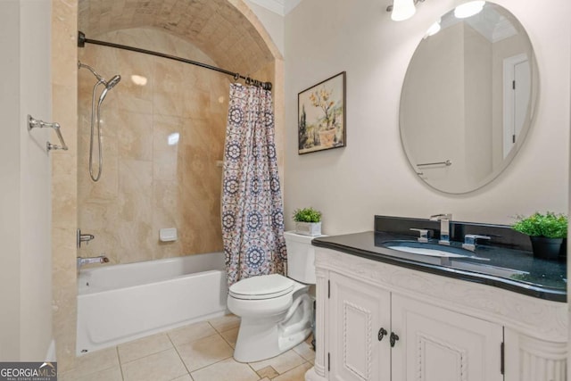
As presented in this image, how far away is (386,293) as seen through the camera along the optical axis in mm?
1021

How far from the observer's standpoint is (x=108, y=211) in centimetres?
233

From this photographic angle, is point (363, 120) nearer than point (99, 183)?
Yes

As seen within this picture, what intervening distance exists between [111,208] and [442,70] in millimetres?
2706

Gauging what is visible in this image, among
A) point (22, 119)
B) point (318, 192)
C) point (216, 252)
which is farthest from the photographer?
point (216, 252)

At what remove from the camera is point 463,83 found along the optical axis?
50.6 inches

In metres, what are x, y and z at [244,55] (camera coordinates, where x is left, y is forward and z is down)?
(0.41, 2.61, -1.36)

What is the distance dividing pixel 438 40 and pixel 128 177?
258cm

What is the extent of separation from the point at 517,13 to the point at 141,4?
2.55 metres

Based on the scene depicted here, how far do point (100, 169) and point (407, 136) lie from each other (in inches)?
93.3

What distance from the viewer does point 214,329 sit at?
6.57 feet

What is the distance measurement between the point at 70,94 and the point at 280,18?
73.0 inches

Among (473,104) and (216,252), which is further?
(216,252)

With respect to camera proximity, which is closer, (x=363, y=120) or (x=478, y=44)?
(x=478, y=44)

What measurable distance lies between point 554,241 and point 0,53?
1873mm

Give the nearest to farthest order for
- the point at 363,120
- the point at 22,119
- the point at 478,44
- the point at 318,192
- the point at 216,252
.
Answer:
the point at 22,119, the point at 478,44, the point at 363,120, the point at 318,192, the point at 216,252

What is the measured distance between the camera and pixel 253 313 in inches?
61.3

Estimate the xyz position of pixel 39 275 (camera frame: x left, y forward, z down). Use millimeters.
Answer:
(1105, 1166, 381)

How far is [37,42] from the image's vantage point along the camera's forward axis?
1160 millimetres

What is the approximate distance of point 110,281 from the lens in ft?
7.32

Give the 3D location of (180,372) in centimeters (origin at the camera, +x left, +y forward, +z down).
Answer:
(61, 151, 106)

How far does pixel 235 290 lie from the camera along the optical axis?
162 cm

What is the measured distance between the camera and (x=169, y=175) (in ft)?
8.57
